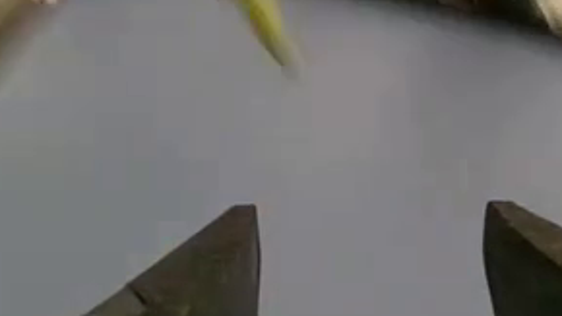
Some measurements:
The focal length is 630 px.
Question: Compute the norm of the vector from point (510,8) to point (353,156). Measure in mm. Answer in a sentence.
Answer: Going straight from point (510,8) to point (353,156) covers 260 millimetres.

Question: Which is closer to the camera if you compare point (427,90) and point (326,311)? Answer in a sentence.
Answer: In this photo, of point (427,90) and point (326,311), the one closer to the camera is point (326,311).

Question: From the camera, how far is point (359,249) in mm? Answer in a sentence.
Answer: Point (359,249) lies at roughly 341 millimetres from the camera.

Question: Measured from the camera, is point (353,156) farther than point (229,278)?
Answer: Yes

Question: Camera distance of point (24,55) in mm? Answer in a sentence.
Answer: In camera coordinates, point (24,55) has a depth of 401 millimetres.

